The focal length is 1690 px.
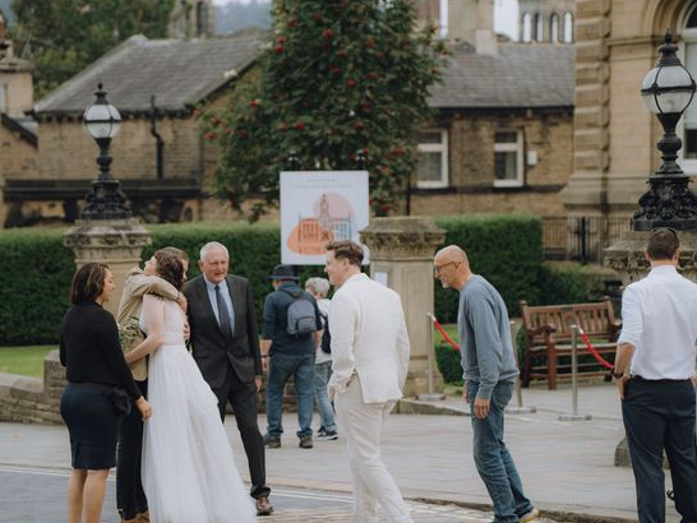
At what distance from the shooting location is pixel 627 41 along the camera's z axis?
32.6m

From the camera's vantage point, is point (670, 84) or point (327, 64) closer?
point (670, 84)

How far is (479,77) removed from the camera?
5157 cm

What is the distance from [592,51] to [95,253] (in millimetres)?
16342

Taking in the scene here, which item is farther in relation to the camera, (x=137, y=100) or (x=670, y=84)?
(x=137, y=100)

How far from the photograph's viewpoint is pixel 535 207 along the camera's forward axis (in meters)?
51.2

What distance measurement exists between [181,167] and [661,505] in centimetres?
4034

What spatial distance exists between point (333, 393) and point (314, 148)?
85.5 feet

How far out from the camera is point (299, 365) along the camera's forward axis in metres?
17.0

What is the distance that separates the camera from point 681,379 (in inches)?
411

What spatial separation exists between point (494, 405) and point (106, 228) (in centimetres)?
940

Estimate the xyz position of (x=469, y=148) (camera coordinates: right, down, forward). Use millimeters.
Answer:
(3601, -3372, 50365)

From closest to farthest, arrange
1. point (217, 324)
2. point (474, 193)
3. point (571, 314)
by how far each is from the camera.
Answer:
point (217, 324) < point (571, 314) < point (474, 193)

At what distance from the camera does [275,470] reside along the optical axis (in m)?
15.3

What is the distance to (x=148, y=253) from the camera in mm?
31267

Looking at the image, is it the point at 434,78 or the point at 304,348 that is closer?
the point at 304,348

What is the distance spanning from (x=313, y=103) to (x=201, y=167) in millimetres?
12554

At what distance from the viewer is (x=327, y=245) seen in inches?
451

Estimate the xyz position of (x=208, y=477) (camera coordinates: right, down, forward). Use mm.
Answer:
(-951, 1472, 11468)

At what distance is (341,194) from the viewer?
24.0m

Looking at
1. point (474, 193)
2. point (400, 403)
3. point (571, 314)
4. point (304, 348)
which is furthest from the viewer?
point (474, 193)

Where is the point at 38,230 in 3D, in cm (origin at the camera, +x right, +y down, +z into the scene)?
(-612, -62, 3335)

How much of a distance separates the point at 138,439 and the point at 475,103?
39.0 meters
